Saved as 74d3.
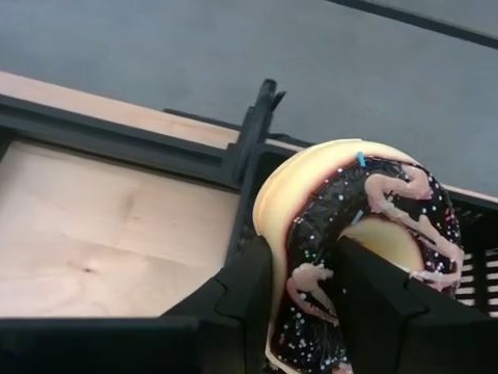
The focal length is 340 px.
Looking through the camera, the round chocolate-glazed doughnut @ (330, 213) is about 0.09 m away.
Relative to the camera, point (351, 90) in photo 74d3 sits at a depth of 1.40 m.
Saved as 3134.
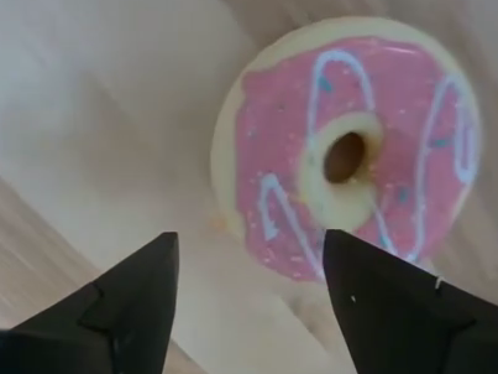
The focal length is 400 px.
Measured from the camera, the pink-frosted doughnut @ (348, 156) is 0.14 m away.
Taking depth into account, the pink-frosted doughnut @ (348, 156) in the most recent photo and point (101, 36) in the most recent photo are 0.09 m apart.
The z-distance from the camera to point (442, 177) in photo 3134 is 0.12 m.
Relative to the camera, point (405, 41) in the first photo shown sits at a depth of 1.54 m.
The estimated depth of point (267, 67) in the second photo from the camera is 0.11 m.
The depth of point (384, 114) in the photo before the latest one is 1.36 m.
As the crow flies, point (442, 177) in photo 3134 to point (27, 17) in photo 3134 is 0.13 m.
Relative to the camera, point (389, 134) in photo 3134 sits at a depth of 0.12 m.
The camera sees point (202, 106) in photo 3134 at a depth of 0.13 m.
